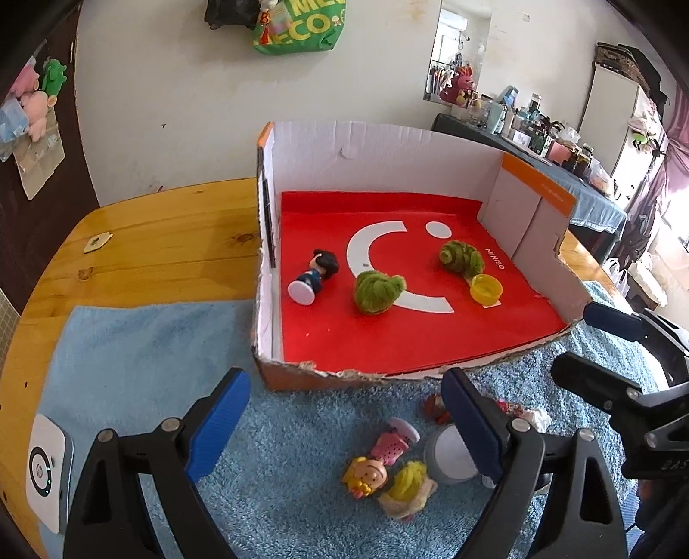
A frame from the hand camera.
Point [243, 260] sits 23.7 centimeters from the camera.
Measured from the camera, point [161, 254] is 23.6 centimeters away.
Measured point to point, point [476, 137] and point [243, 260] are 106.8 centimeters apart.
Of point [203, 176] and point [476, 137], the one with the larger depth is point [203, 176].
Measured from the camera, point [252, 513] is 10.1 centimeters away.
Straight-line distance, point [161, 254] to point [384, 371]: 25.6 centimeters.
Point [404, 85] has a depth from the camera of 91.8 centimeters.
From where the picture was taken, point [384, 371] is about 16.3 centimeters away.
